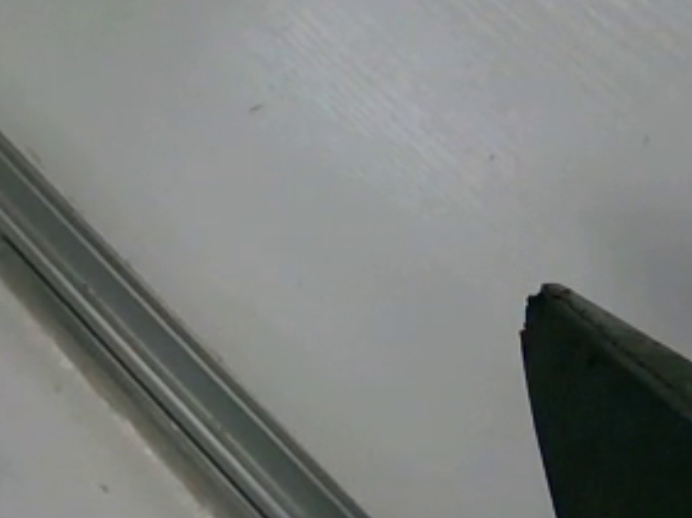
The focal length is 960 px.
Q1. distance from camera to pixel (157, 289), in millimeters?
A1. approximately 437 mm

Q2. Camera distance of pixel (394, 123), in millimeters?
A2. approximately 346 mm

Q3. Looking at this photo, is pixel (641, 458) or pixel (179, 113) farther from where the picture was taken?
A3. pixel (179, 113)

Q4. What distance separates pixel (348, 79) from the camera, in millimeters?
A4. approximately 351 mm

